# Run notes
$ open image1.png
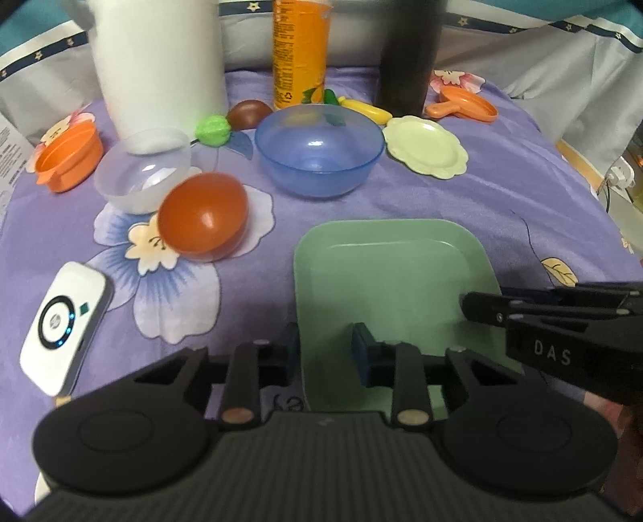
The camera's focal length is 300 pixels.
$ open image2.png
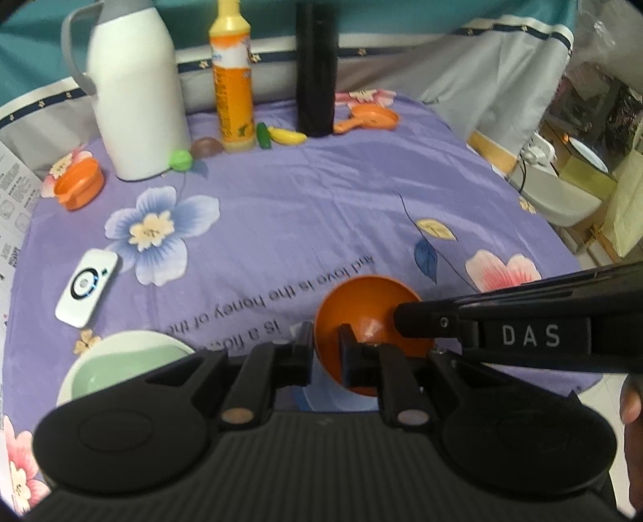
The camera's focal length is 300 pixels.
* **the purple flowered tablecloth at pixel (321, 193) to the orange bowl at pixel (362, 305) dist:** 246 mm
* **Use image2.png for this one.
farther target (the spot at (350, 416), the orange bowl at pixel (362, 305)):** the orange bowl at pixel (362, 305)
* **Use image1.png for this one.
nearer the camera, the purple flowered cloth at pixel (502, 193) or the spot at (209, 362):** the spot at (209, 362)
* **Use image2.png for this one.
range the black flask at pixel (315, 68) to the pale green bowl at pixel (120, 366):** 452 mm
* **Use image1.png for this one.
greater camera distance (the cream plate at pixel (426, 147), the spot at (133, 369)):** the cream plate at pixel (426, 147)
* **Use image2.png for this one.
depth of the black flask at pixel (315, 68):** 384 mm
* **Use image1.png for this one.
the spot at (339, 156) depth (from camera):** 273 mm
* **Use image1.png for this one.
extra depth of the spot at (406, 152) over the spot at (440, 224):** 73 mm
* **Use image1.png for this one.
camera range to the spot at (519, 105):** 447 mm
